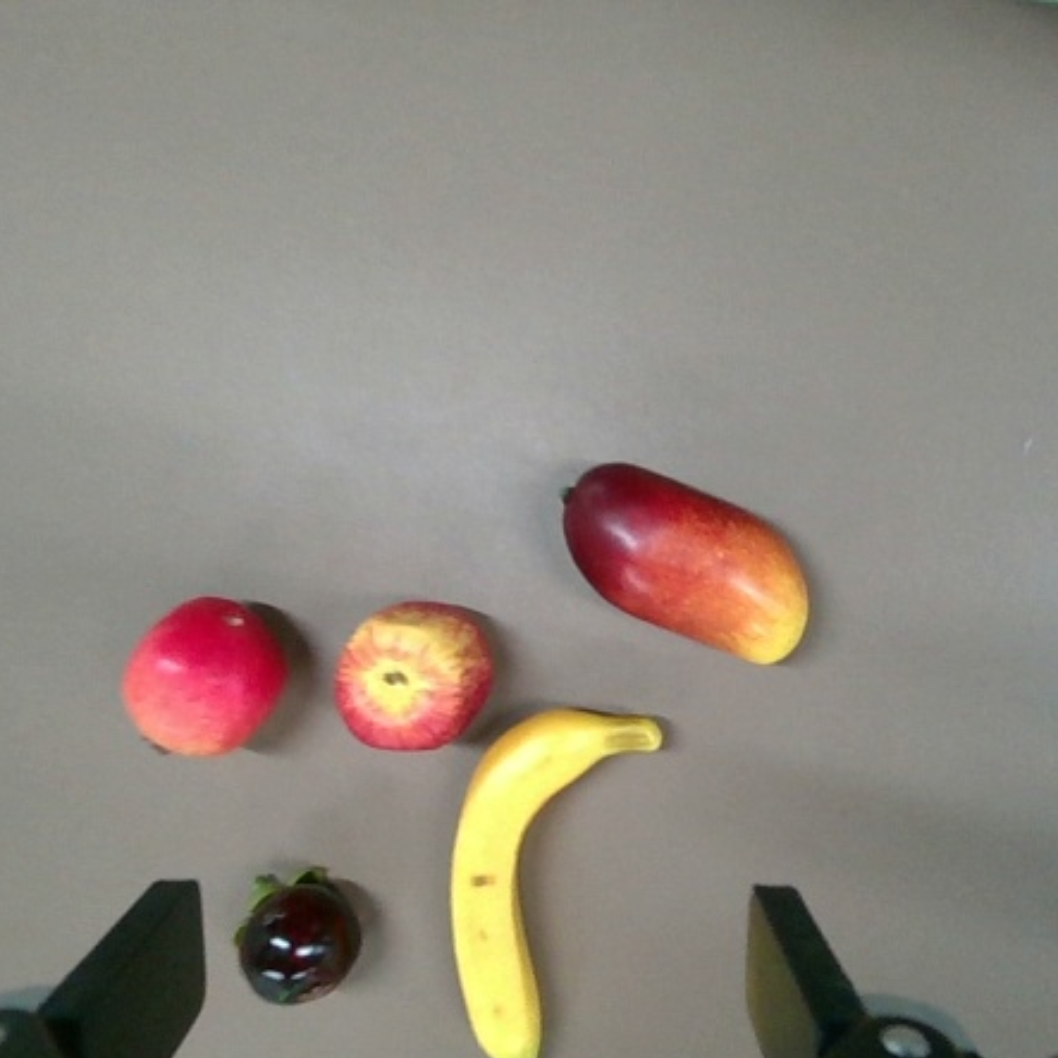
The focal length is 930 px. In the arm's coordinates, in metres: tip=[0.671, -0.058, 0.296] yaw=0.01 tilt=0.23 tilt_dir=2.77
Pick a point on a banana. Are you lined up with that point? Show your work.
Banana: at (555, 746)
Spot straight below the gripper: (646, 705)
Error right in the picture ~ -0.039 m
Error up in the picture ~ -0.015 m
Picture right, in the arm's axes = (cos(yaw), sin(yaw)) = (cos(0.01), sin(0.01)) = (1.000, 0.010)
Picture up, in the arm's axes = (-sin(yaw), cos(yaw)) = (-0.010, 1.000)
Move = error right * picture right + error up * picture up = -0.039 * (1.000, 0.010) + (-0.015) * (-0.010, 1.000) = (-0.039, -0.015) m
Goal = tip + move = (0.671, -0.058) + (-0.039, -0.015) = (0.632, -0.073) m
Distance to move = sqrt((-0.039)**2 + (-0.015)**2) = 0.042 m
Lined up (within 0.02 m)? 0.042 >= 0.02, so no
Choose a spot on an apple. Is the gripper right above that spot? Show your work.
Apple: at (416, 667)
Spot straight below the gripper: (646, 705)
Error right in the picture ~ -0.097 m
Error up in the picture ~ 0.025 m
Picture right, in the arm's axes = (cos(yaw), sin(yaw)) = (cos(0.01), sin(0.01)) = (1.000, 0.010)
Picture up, in the arm's axes = (-sin(yaw), cos(yaw)) = (-0.010, 1.000)
Move = error right * picture right + error up * picture up = -0.097 * (1.000, 0.010) + 0.025 * (-0.010, 1.000) = (-0.097, 0.024) m
Goal = tip + move = (0.671, -0.058) + (-0.097, 0.024) = (0.574, -0.034) m
Distance to move = sqrt((-0.097)**2 + 0.024**2) = 0.100 m
Lined up (within 0.02 m)? 0.100 >= 0.02, so no
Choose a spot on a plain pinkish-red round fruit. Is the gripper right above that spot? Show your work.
Plain pinkish-red round fruit: at (204, 679)
Spot straight below the gripper: (646, 705)
Error right in the picture ~ -0.204 m
Error up in the picture ~ 0.019 m
Picture right, in the arm's axes = (cos(yaw), sin(yaw)) = (cos(0.01), sin(0.01)) = (1.000, 0.010)
Picture up, in the arm's axes = (-sin(yaw), cos(yaw)) = (-0.010, 1.000)
Move = error right * picture right + error up * picture up = -0.204 * (1.000, 0.010) + 0.019 * (-0.010, 1.000) = (-0.204, 0.017) m
Goal = tip + move = (0.671, -0.058) + (-0.204, 0.017) = (0.467, -0.041) m
Distance to move = sqrt((-0.204)**2 + 0.017**2) = 0.205 m
Lined up (within 0.02 m)? 0.205 >= 0.02, so no
